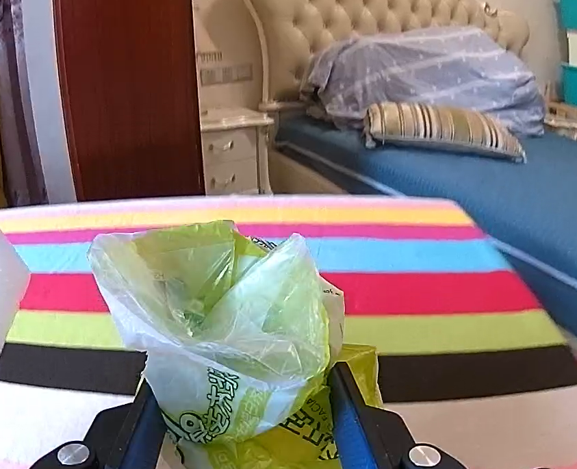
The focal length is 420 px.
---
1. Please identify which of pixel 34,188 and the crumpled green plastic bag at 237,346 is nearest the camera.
crumpled green plastic bag at 237,346
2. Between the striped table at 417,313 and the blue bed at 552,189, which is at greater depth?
blue bed
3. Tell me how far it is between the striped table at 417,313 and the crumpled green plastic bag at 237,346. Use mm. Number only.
255
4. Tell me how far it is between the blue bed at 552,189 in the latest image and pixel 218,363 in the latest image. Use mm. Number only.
1259
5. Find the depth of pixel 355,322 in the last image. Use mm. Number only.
309
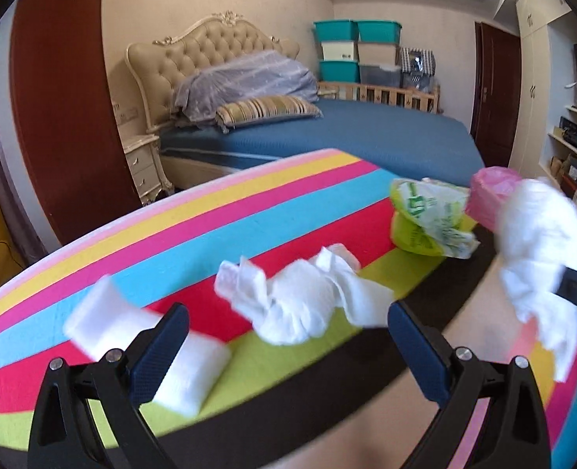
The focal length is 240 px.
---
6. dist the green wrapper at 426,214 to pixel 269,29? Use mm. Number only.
2981
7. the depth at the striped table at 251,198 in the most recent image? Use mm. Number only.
306
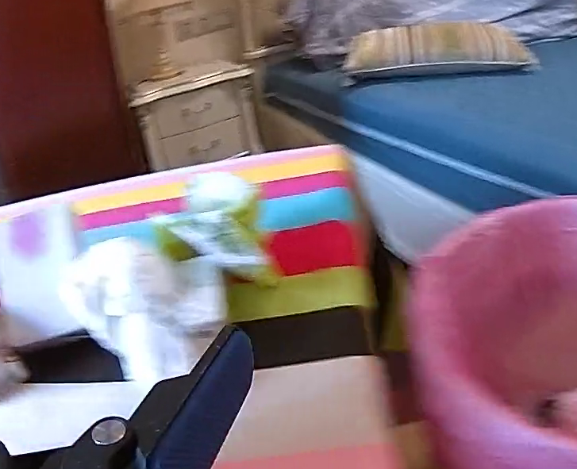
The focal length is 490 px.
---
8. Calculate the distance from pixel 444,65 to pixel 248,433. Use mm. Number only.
1266
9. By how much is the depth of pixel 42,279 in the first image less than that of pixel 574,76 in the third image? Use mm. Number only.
767
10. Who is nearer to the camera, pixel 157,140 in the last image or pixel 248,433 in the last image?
pixel 248,433 in the last image
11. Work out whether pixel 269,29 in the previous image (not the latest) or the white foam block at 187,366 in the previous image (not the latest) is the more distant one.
pixel 269,29 in the previous image (not the latest)
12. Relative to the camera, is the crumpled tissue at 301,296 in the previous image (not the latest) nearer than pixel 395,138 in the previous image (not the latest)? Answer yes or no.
yes
